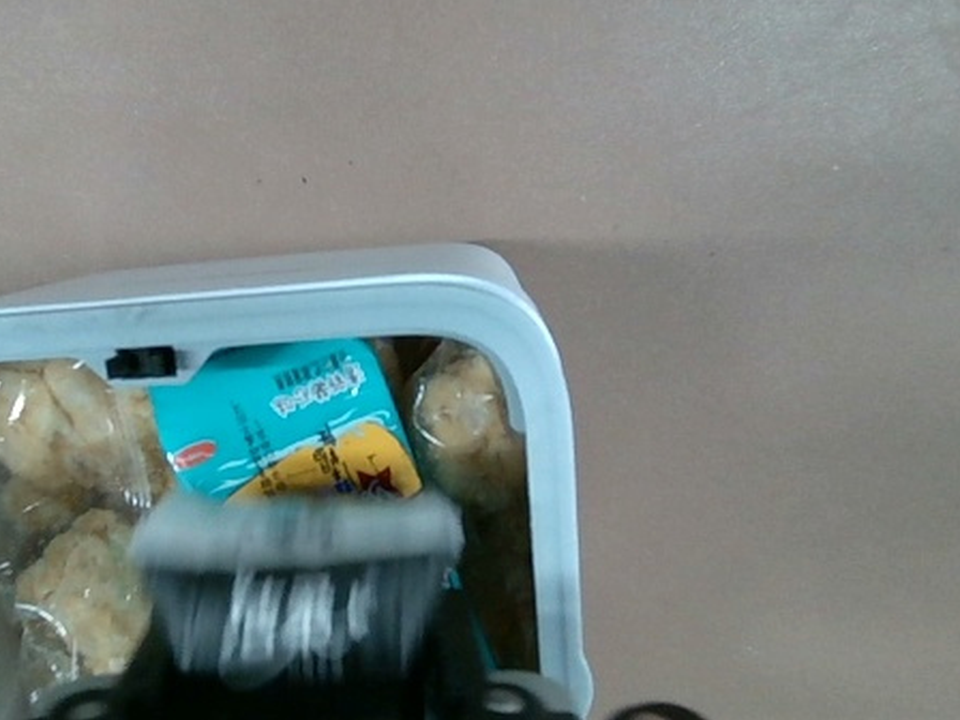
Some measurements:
**Question:** Hit the black packet at (294, 583) sideways toward the nearest side edge of the frame. Which way is that, right or left?
Options: right | left
**Answer:** left

**Question:** Would a line sliding down from the top of the photo reach the teal packet at (298, 421) before the black packet at (294, 583)?
Options: yes | no
**Answer:** yes

**Question:** If y counts upward from the bottom of the image, does min(y of the black packet at (294, 583), y of the teal packet at (298, 421)) equal the y of the black packet at (294, 583)?
Options: no | yes
**Answer:** yes

